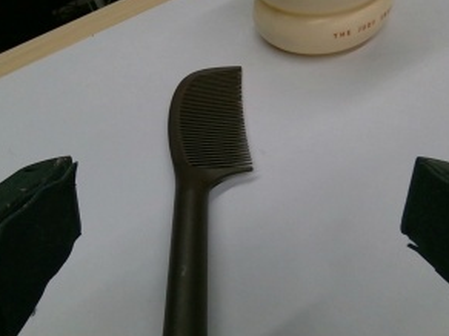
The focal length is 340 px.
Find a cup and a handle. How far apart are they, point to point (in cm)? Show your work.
Cup: at (322, 17), depth ≈ 22.4 cm
Handle: at (186, 260), depth ≈ 15.5 cm
Difference in the image plane ≈ 16.7 cm
Depth difference = 22.4 − 15.5 = 6.9 cm
Total distance = √(difference in the image plane² + depth difference²) = √(16.7² + 6.9²) = 18.1 cm
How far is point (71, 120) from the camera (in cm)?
25.7
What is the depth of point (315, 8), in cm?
21.7
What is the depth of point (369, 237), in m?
0.163
